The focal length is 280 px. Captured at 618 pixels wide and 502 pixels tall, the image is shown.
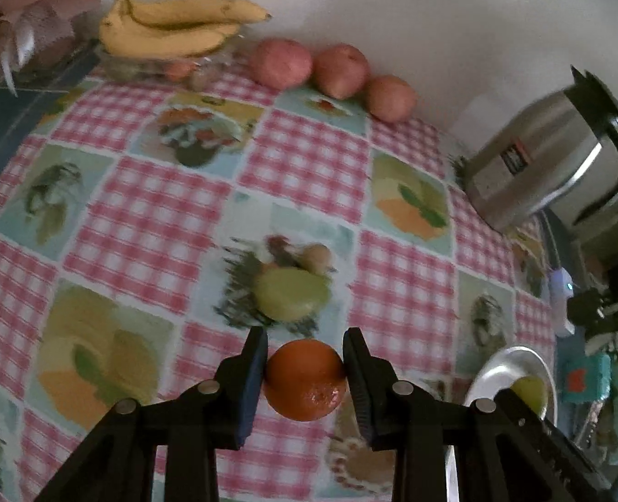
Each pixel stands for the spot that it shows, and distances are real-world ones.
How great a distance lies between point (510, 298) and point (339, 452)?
286 millimetres

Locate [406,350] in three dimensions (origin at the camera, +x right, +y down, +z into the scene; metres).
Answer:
(0.087, 0.088, 0.228)

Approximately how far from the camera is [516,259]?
0.34 m

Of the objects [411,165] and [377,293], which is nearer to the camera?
[377,293]

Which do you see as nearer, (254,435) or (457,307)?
(254,435)

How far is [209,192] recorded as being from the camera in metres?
0.23

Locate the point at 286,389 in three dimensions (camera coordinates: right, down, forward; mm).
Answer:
(-8, 51, 95)

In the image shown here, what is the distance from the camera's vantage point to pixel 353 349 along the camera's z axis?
0.10 metres

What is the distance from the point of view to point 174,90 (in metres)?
0.27

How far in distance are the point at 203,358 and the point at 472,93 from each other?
1.592 feet

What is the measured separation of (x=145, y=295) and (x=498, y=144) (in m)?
0.42

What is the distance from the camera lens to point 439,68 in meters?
0.32

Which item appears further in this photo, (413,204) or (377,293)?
(413,204)

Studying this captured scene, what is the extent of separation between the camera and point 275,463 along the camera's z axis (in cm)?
16.1

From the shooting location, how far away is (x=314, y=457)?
0.560 feet

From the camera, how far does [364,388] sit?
7.5 cm

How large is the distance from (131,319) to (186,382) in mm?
62

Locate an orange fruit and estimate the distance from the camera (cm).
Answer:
[305, 380], 9.6 cm
